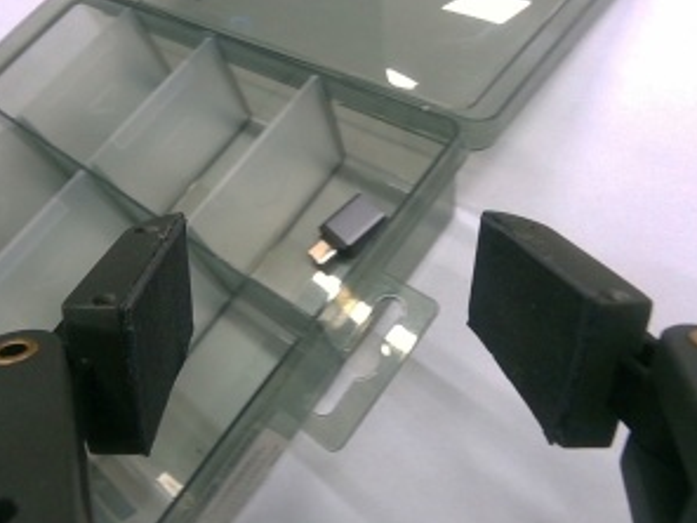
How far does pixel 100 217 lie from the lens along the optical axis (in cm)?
16.8

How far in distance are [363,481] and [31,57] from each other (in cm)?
21.8

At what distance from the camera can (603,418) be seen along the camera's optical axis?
0.261ft

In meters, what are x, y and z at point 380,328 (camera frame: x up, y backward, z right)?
(-0.016, -0.122, 0.007)

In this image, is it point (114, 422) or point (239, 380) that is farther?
point (239, 380)

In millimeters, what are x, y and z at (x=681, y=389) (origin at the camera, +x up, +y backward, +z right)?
(-15, -65, 39)

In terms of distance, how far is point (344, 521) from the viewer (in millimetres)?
135

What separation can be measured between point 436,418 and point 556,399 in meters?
0.067

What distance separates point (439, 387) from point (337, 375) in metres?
0.041

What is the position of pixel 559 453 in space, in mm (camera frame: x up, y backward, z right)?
(-49, -135, 53)

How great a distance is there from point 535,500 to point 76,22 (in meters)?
0.252

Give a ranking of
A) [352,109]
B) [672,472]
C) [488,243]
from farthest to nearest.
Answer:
[352,109] → [488,243] → [672,472]

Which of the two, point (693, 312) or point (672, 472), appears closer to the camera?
point (672, 472)

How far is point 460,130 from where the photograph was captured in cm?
13.7

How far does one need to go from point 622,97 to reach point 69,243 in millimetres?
192

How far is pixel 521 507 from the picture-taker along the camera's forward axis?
0.428 feet

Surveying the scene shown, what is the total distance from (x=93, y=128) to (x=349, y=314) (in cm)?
15.0

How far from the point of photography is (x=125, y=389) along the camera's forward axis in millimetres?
69

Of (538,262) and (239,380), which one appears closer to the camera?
(538,262)

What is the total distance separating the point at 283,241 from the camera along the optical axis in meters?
0.177

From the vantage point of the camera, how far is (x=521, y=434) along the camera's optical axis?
0.454ft

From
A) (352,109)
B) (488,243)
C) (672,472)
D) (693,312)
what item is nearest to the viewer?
(672,472)

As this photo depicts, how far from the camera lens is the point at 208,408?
156mm
